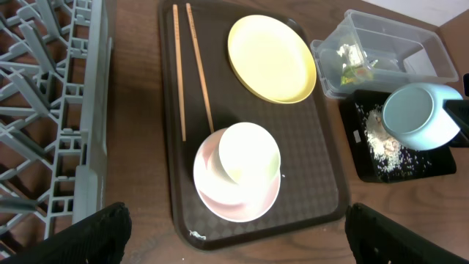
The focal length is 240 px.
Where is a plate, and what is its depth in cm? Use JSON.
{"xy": [271, 57], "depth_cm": 45.0}
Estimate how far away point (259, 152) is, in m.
0.277
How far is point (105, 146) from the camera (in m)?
0.277
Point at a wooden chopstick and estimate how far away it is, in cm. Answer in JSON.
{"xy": [207, 109], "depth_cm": 36.3}
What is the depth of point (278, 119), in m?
0.413
